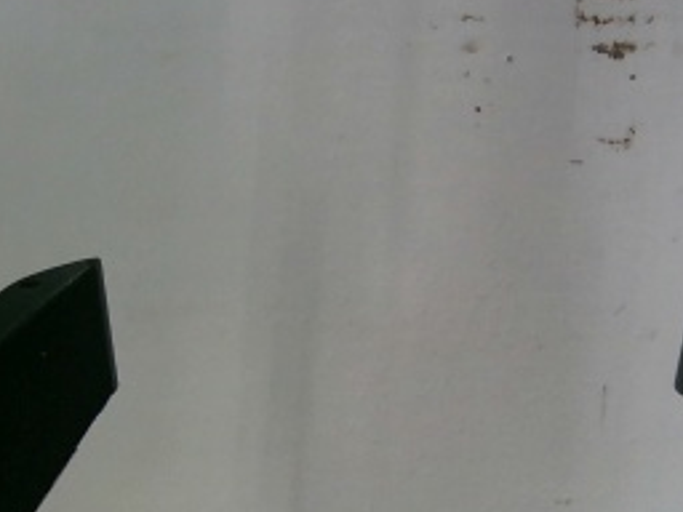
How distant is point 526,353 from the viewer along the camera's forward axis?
8.41 inches

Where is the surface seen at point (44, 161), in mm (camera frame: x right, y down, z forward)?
(-102, -33, 198)

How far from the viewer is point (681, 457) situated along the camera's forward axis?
0.722 feet

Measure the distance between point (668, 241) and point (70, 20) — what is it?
22.8 centimetres

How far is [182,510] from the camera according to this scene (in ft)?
0.679

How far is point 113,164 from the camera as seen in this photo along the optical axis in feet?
0.654

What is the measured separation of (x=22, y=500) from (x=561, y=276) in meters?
0.187

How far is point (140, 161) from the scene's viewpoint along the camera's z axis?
0.656 ft

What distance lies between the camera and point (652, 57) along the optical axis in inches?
8.33

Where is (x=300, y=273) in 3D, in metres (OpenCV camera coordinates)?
(-0.015, 0.006, 0.206)

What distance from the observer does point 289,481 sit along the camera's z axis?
0.209 metres

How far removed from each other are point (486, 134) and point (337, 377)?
10.3 cm

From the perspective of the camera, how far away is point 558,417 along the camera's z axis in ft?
0.708

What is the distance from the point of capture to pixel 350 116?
0.672 ft

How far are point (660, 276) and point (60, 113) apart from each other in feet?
0.734

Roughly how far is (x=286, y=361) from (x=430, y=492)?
7.2cm

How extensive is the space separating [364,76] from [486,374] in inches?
4.59

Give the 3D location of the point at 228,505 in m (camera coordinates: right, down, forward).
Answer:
(-0.040, 0.089, 0.208)
